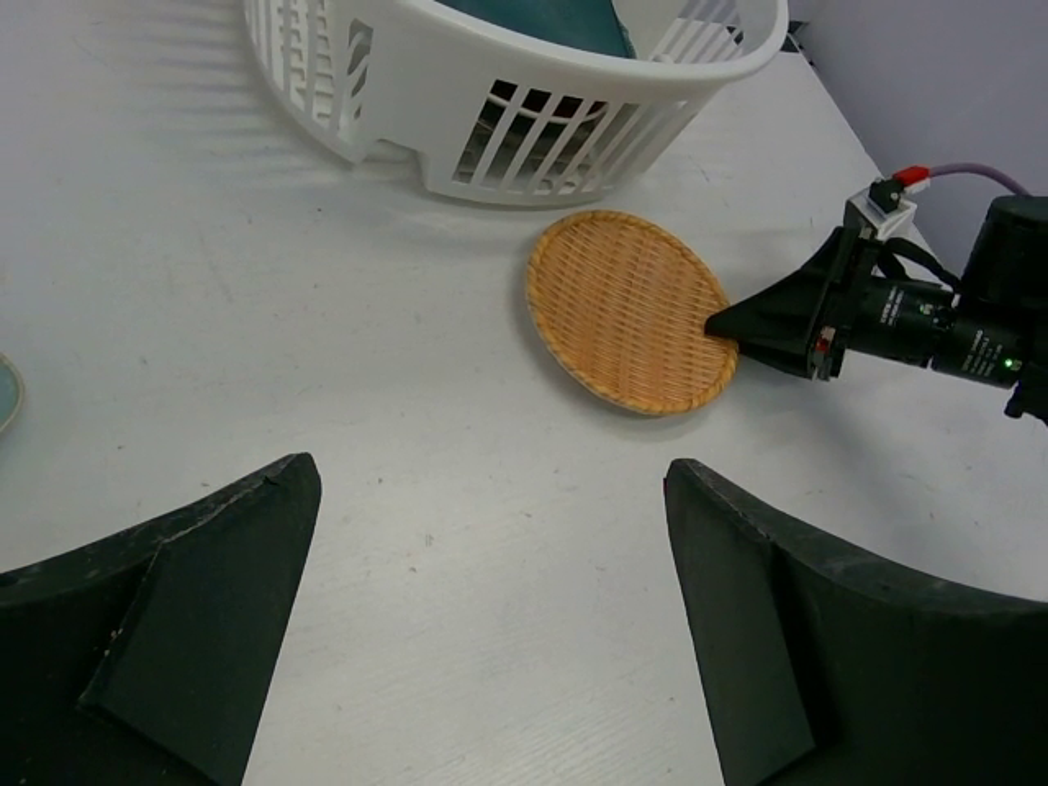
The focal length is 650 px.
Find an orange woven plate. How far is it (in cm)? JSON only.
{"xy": [624, 298], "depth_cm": 50.4}
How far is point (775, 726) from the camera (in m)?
0.086
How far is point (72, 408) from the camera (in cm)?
34.1
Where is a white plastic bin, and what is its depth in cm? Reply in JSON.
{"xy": [514, 118], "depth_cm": 42.5}
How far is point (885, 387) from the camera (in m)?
0.581
